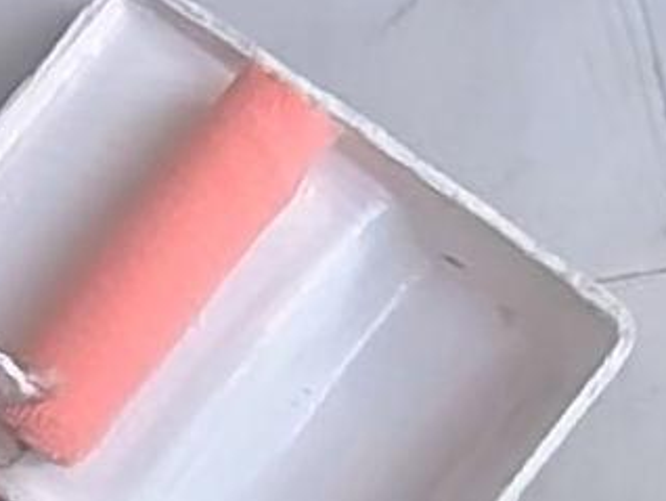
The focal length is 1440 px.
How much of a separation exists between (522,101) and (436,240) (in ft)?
0.374

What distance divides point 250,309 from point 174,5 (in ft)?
0.585

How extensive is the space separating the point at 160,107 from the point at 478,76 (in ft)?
0.692

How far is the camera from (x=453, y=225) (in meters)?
0.848

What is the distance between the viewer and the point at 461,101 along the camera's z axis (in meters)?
0.901

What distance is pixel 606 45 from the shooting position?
916mm

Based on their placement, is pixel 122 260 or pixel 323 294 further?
pixel 323 294

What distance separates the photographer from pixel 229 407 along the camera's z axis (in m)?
0.801

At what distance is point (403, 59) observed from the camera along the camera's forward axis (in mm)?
909

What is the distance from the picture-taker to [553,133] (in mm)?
894

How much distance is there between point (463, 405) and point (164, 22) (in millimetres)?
279

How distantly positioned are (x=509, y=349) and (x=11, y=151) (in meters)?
0.308

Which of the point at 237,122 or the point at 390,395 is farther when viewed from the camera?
the point at 390,395

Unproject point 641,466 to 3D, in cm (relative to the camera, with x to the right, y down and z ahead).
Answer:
(17.8, 12.5, 84.1)

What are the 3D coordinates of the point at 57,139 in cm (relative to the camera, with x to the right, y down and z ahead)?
(-15.6, -6.3, 81.5)

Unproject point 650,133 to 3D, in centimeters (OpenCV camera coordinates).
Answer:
(19.1, -7.1, 89.2)

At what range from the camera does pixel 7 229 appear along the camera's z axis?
81.1 centimetres

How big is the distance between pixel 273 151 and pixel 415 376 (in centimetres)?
17.1

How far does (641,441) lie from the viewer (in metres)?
0.844

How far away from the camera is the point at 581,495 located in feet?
2.749
